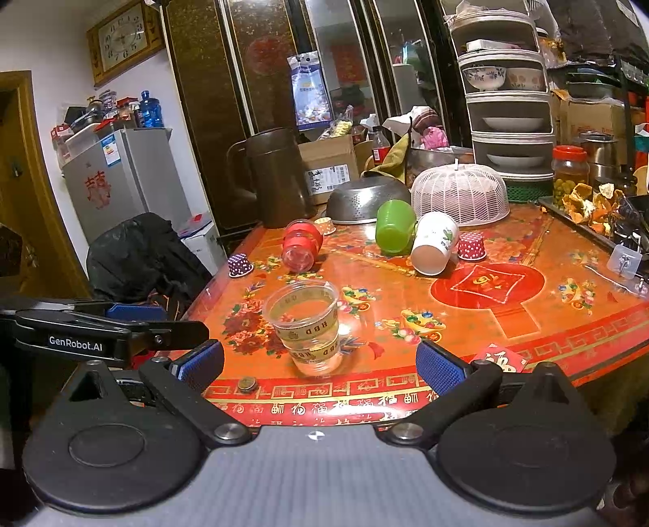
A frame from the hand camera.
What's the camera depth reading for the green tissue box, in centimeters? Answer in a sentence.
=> I can't spot any green tissue box.
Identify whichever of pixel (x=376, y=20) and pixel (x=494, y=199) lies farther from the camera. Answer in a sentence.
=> Given pixel (x=376, y=20) and pixel (x=494, y=199), the farther one from the lens is pixel (x=376, y=20).
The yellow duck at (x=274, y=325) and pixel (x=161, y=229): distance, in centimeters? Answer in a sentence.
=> I can't find the yellow duck in this picture.
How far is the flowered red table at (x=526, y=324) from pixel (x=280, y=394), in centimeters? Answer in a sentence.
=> The distance separating the flowered red table at (x=526, y=324) and pixel (x=280, y=394) is roughly 28.2 cm.
